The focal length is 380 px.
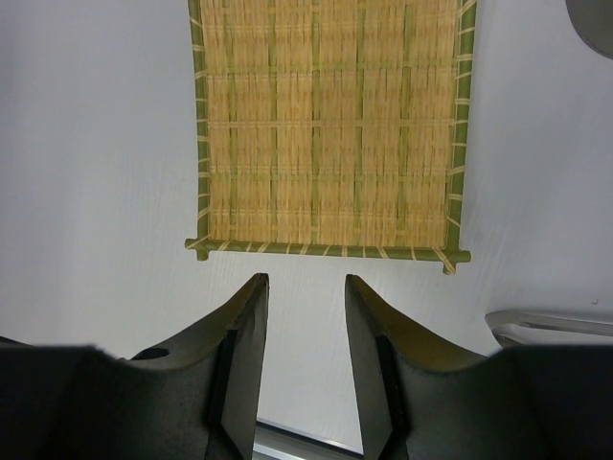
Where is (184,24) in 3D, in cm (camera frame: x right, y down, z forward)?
(-10.3, -17.2, 30.4)

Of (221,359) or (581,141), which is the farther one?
(581,141)

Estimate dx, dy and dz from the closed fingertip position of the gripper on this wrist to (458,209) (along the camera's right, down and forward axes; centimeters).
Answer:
(11.1, -3.8, 12.7)

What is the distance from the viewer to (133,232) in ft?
1.13

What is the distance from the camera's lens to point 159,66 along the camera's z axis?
314 mm

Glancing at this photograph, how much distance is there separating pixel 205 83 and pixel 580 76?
278 millimetres

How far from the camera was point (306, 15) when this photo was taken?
281mm

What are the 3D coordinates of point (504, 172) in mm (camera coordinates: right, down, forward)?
(146, -46, 281)

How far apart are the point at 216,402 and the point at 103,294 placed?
0.35 m

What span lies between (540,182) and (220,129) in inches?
9.91

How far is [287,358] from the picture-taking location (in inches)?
13.35

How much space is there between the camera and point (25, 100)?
1.123ft

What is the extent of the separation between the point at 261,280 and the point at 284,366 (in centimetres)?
23.1

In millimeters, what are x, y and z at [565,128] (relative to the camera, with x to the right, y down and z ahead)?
(185, -76, 268)

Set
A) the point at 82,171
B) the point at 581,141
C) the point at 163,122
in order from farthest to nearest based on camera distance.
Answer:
the point at 82,171 > the point at 163,122 > the point at 581,141

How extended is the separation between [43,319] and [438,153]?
412 millimetres

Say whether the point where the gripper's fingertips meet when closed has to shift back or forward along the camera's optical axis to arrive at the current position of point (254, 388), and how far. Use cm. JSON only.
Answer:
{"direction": "back", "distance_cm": 4.0}

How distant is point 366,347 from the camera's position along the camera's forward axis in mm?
94

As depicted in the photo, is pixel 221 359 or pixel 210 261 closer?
pixel 221 359

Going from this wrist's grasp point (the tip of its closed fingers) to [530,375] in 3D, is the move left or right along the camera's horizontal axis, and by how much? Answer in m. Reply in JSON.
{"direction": "right", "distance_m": 0.021}

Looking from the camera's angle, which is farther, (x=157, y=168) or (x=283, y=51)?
(x=157, y=168)

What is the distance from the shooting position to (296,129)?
0.30m

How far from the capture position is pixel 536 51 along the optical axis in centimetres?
26.3

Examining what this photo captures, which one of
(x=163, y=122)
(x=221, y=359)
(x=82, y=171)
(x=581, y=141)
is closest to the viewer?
(x=221, y=359)

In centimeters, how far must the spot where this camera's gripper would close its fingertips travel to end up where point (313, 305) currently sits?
18.1

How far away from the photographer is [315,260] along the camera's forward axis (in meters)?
0.32

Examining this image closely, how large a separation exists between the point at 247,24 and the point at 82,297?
0.30 meters
